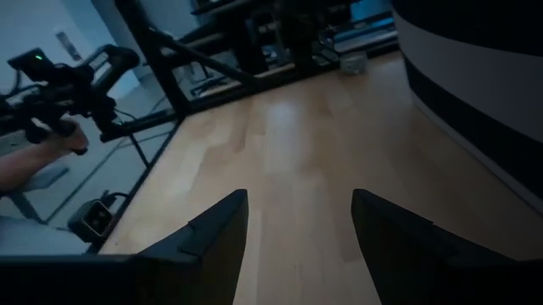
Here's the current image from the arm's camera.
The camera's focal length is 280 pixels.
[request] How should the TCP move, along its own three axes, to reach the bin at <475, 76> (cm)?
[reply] 15.6 centimetres to the right / 3.6 centimetres up / 13.7 centimetres forward
